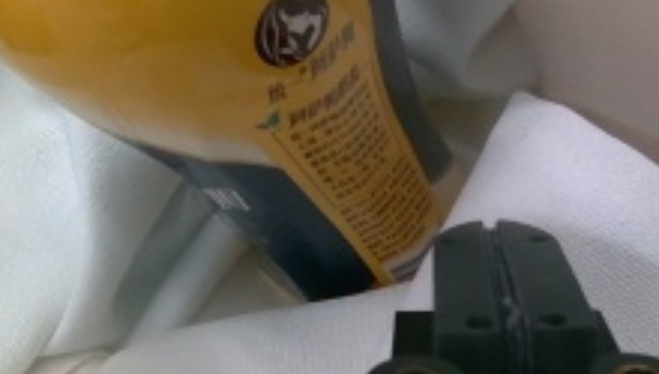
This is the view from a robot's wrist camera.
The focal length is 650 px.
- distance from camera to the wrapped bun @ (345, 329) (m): no wrapped bun in this image
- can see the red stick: no
